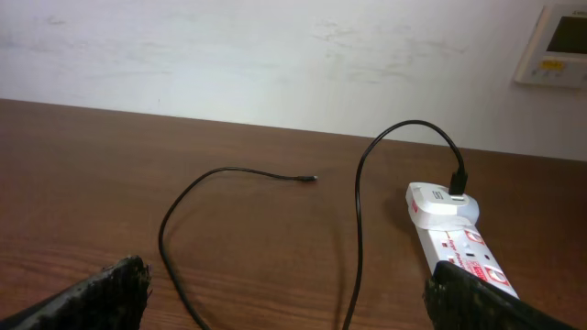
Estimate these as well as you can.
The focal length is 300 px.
what's the forward distance to the socket at column 463, row 247 from the fingertips along the tool axis
17.9 centimeters
I need to line up with the socket at column 463, row 247. How far sideways?
18.3 centimeters right
